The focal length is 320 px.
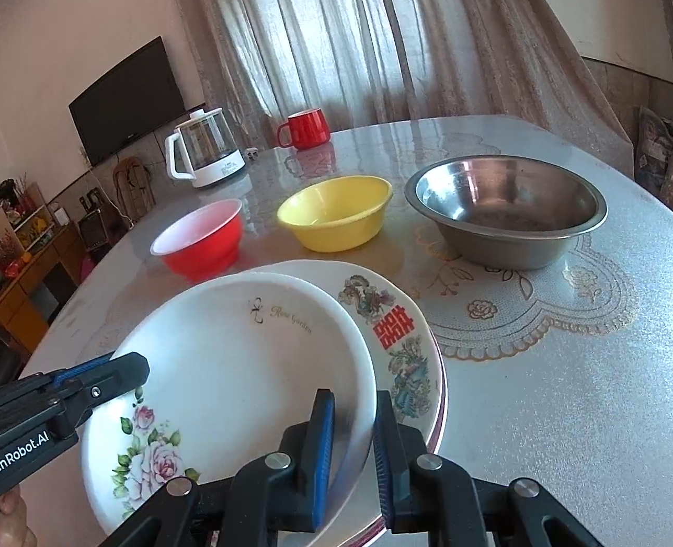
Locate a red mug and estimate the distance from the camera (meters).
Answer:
[307, 129], 0.687 meters

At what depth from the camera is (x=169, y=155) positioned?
601 mm

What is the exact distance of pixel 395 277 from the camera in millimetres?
258

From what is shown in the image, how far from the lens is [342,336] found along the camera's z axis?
0.13 m

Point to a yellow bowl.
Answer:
[338,215]

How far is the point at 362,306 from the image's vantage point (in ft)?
0.61

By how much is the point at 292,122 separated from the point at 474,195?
537 millimetres

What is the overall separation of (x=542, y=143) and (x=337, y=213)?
445mm

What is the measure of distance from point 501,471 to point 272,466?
0.12 metres

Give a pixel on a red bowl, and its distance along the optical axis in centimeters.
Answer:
[202, 241], 29.5 centimeters

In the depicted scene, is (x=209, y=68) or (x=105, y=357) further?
(x=209, y=68)

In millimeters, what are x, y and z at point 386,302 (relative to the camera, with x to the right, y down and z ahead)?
(28, 16, 179)

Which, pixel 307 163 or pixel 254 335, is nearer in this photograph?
pixel 254 335

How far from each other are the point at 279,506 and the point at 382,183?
12.17 inches

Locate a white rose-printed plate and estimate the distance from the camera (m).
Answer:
(234, 367), 0.160 m

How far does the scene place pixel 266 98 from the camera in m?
1.68

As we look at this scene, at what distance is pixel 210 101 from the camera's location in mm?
1683

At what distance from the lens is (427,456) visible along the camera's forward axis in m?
0.07

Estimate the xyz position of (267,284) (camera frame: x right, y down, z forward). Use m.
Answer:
(-0.036, 0.005, 0.164)

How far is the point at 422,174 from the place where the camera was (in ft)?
0.94

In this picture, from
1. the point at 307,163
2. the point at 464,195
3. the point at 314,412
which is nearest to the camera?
the point at 314,412

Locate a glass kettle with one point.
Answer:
(205, 150)

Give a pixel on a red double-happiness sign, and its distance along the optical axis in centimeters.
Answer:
(401, 330), 16.0 centimeters
